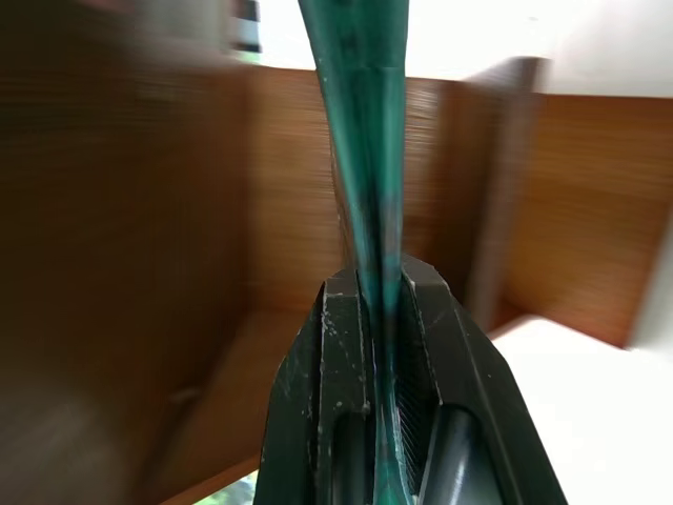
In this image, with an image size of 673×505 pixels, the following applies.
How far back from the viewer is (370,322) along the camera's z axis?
7.5cm

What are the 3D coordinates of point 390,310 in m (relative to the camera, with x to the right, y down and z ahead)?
(0.010, 0.010, 0.076)

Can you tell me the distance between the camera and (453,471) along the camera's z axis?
2.40 inches

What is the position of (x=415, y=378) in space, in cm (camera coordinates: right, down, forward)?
(1.2, 1.9, 6.5)

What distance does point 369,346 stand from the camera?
0.067 m

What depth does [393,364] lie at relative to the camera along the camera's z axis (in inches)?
3.02

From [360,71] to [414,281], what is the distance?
0.036 metres

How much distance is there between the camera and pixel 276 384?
0.063 meters

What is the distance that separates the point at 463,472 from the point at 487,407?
1.2 cm

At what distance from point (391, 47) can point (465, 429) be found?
56 mm

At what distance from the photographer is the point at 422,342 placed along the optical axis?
6.4 cm

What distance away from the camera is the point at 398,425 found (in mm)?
75

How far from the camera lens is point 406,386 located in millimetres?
69

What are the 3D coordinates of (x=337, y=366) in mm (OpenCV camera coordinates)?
(0, 17, 62)

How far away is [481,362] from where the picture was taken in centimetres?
6.3

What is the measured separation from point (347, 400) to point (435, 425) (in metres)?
0.013

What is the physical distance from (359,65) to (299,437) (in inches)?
2.11
